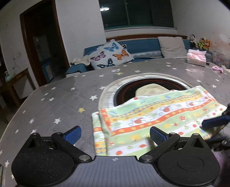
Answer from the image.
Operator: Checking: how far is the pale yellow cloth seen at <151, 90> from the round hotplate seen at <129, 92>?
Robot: 6.6 cm
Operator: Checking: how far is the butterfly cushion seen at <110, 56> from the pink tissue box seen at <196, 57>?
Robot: 118.9 cm
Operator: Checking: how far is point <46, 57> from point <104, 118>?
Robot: 403.1 cm
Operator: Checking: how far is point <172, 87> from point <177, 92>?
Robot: 6.9 cm
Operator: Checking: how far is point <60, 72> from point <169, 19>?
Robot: 381.4 cm
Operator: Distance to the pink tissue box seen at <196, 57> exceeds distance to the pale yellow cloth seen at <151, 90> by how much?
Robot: 13.1 cm
